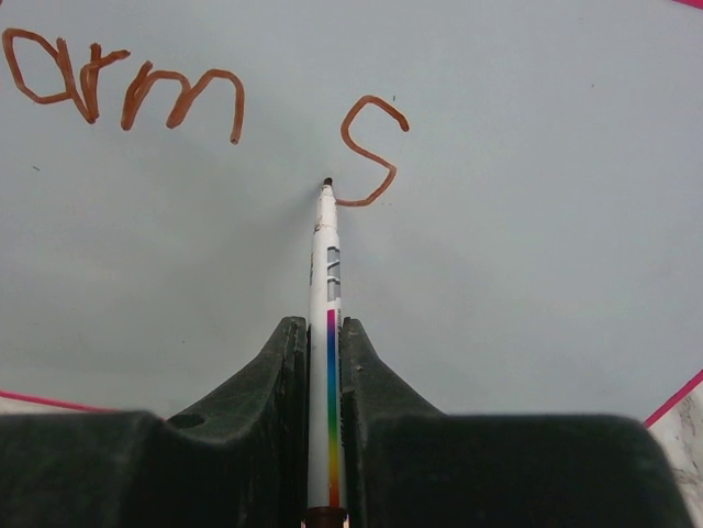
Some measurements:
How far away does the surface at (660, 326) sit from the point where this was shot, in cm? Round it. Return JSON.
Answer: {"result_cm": 24}
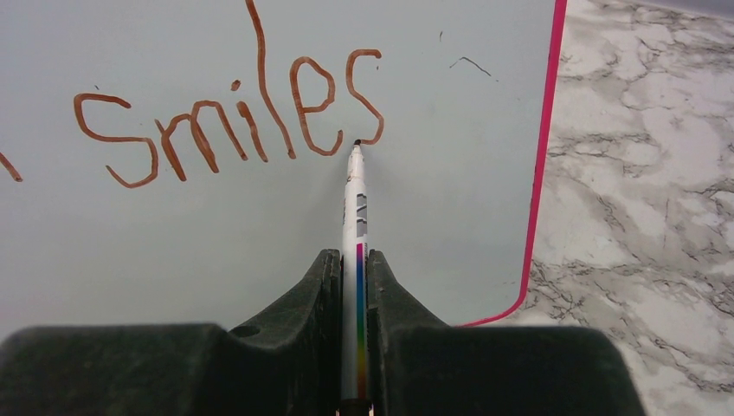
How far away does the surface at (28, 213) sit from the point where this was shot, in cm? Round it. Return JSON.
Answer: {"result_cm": 19}
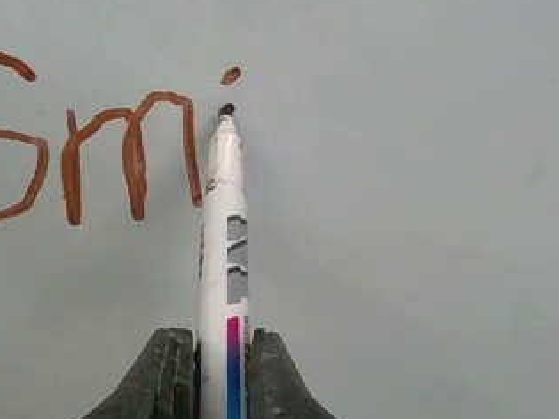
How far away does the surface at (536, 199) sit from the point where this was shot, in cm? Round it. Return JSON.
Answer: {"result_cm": 24}
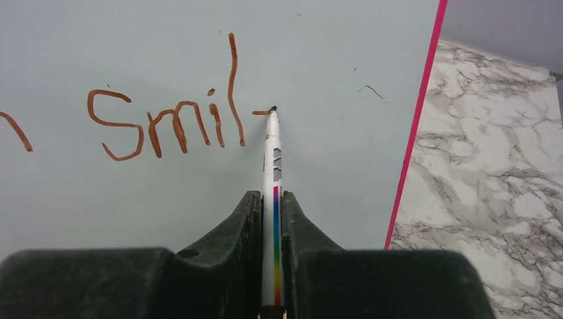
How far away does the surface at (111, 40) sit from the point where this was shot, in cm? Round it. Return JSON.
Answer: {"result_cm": 15}
